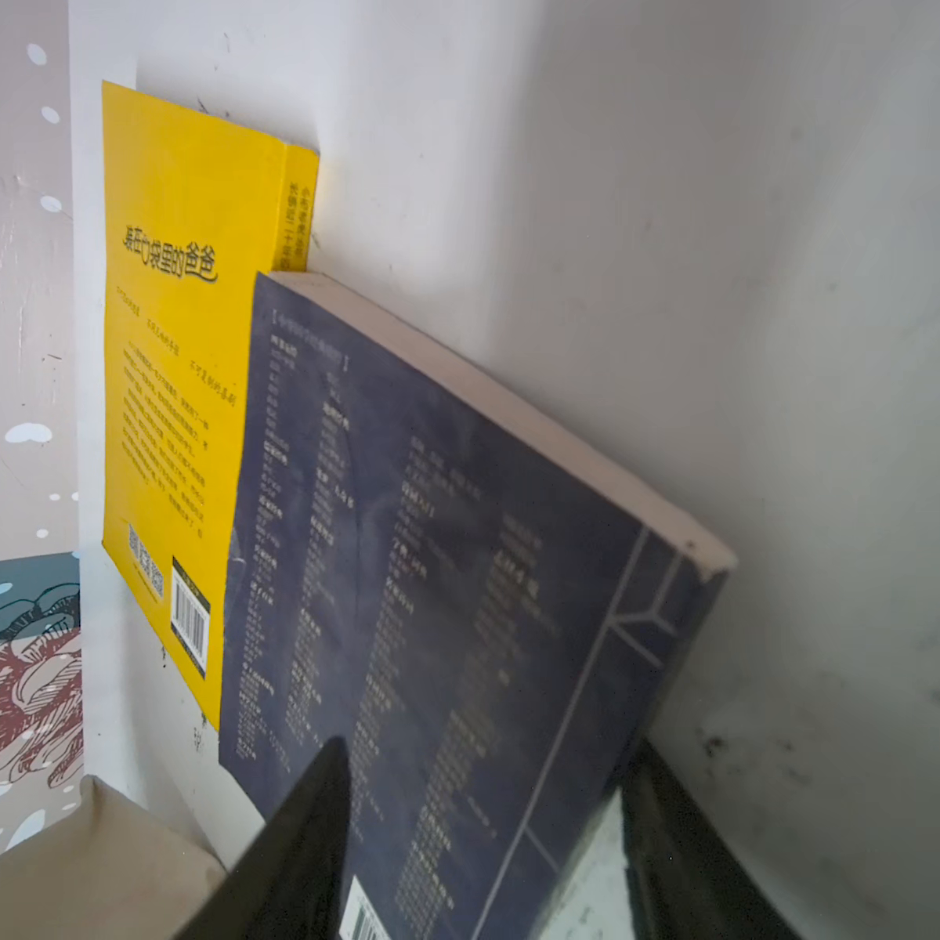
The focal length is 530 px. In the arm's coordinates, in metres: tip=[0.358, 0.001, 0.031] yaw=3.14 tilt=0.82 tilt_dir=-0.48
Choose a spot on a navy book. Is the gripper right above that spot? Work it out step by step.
Navy book: at (466, 605)
Where the gripper would land: (500, 756)
Gap right in the picture ≈ -0.007 m
Gap up in the picture ≈ 0.025 m
Picture right, in the arm's axes = (cos(yaw), sin(yaw)) = (cos(3.14), sin(3.14)) = (-1.000, 0.002)
Picture up, in the arm's axes = (-sin(yaw), cos(yaw)) = (-0.002, -1.000)
Move = gap right * picture right + gap up * picture up = -0.007 * (-1.000, 0.002) + 0.025 * (-0.002, -1.000) = (0.007, -0.025) m
New position = tip + move = (0.358, 0.001) + (0.007, -0.025) = (0.365, -0.024) m
Distance to move = sqrt(0.007^2 + (-0.025)^2) = 0.026 m
Lined up (within 0.02 m)? 0.026 >= 0.02, so no
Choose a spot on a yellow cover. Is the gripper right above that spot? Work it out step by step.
Yellow cover: at (204, 184)
Where the gripper would land: (500, 756)
Gap right in the picture ≈ -0.124 m
Gap up in the picture ≈ 0.123 m
Picture right, in the arm's axes = (cos(yaw), sin(yaw)) = (cos(3.14), sin(3.14)) = (-1.000, 0.002)
Picture up, in the arm's axes = (-sin(yaw), cos(yaw)) = (-0.002, -1.000)
Move = gap right * picture right + gap up * picture up = -0.124 * (-1.000, 0.002) + 0.123 * (-0.002, -1.000) = (0.124, -0.123) m
New position = tip + move = (0.358, 0.001) + (0.124, -0.123) = (0.482, -0.122) m
Distance to move = sqrt(0.124^2 + (-0.123)^2) = 0.175 m
Lined up (within 0.02 m)? 0.175 >= 0.02, so no
